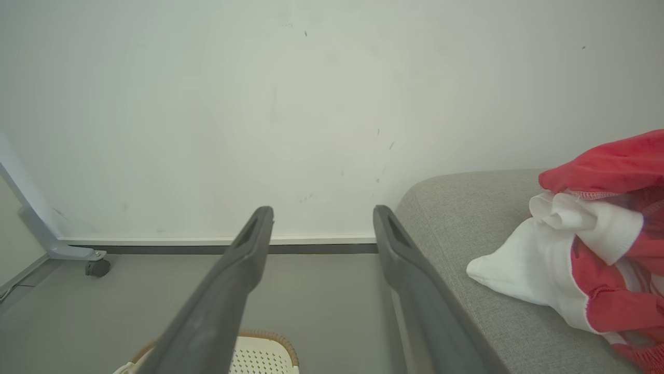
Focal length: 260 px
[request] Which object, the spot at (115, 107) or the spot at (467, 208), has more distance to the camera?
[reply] Of the spot at (115, 107) and the spot at (467, 208), the one with the larger depth is the spot at (115, 107).
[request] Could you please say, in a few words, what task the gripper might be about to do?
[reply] Possibly picking up or tidying laundry
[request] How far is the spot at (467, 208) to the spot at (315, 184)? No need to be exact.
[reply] A straight line from the spot at (467, 208) to the spot at (315, 184) would be 38 cm long.
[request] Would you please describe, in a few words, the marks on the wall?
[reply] Small dark scuffs and specks
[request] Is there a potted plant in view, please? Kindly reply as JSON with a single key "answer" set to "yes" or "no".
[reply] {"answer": "no"}
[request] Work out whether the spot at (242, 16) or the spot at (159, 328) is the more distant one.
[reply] Comparing how far the spot at (242, 16) and the spot at (159, 328) are from the camera, the farther is the spot at (159, 328).
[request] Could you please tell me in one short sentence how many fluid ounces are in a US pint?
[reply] There are 16 US fluid ounces in a US pint.
